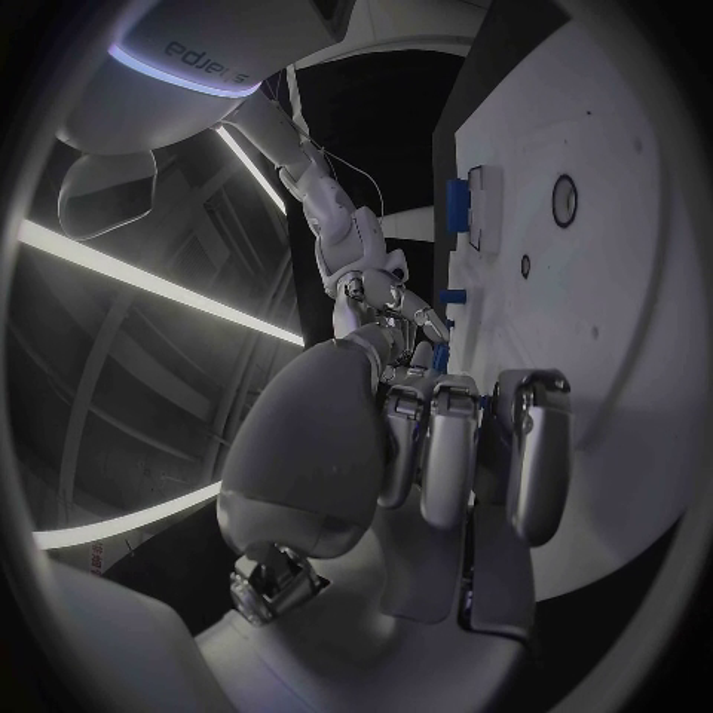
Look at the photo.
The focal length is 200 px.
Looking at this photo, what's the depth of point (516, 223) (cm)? 10.0 centimetres
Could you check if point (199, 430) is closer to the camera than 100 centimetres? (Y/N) N
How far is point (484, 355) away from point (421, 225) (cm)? 94.5 centimetres
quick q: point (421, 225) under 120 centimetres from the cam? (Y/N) Y
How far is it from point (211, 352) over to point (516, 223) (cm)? 312.6 centimetres
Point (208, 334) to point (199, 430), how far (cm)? 102.0 centimetres
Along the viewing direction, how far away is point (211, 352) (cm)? 237.7 centimetres
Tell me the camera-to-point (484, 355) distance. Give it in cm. 17.2 centimetres
